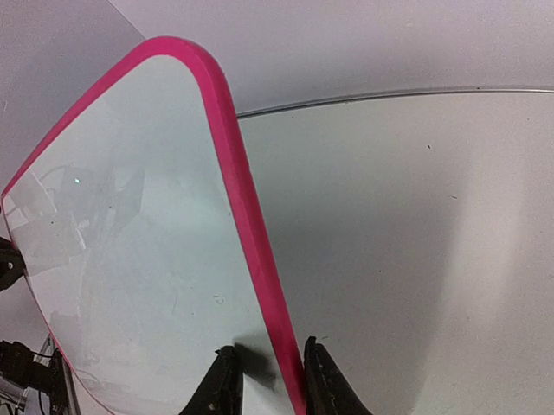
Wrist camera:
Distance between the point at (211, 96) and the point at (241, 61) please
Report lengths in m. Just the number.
0.569
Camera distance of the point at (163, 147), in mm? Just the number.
91
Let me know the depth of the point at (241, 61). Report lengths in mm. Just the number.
573
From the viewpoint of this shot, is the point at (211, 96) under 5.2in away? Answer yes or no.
Yes.
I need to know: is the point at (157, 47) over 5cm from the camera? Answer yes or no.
Yes.
